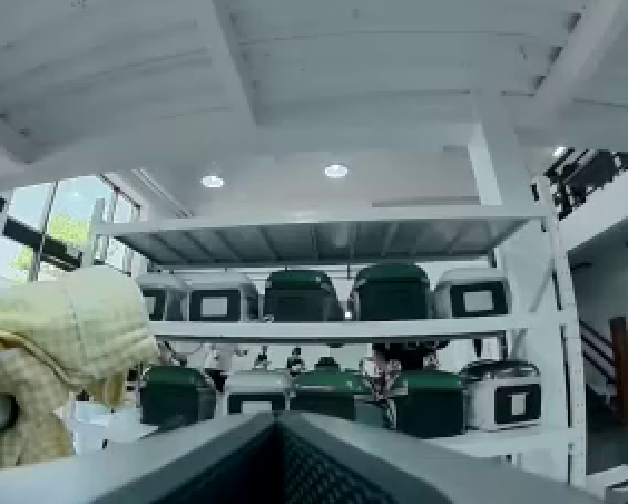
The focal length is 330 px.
Query: which of the spot at (268, 63) and the spot at (63, 253) does the camera see from farther away
Result: The spot at (63, 253)
Query: what is distance of the spot at (30, 137) to the camera
Result: ~2.14 m
Query: Give the depth of the spot at (332, 5) relative to the camera.
Result: ~1.46 m
Query: Now determine: the spot at (522, 210) or the spot at (328, 197), which is farther from the camera?
Result: The spot at (328, 197)
Query: Can you estimate how far the spot at (328, 197) is from the spot at (268, 63)?
Result: ~3.39 m
Query: need distance the spot at (522, 210) to the spot at (63, 253)
Result: ~5.95 m
Query: Please tell me the depth of the spot at (352, 134) as seen from the camera.
Result: ~2.05 m
